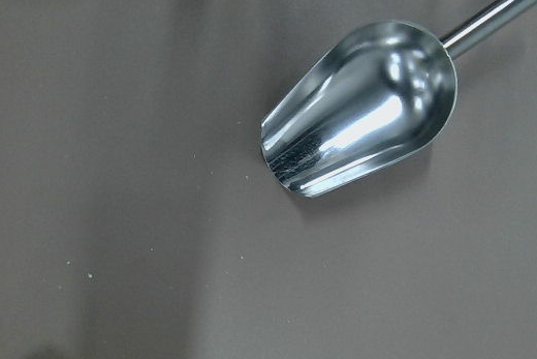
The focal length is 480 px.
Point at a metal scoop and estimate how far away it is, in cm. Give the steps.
Pixel: (377, 98)
Edges: (367, 25), (451, 109)
Apparent size = √((451 - 367)² + (109 - 25)²) = 119 px
True size ≈ 8.4 cm
Distance = focal length · true size / apparent size = 480 · 8.4 / 119 = 33.9 cm
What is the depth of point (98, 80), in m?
0.372
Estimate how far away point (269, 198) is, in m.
0.373
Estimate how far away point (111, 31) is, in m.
0.373
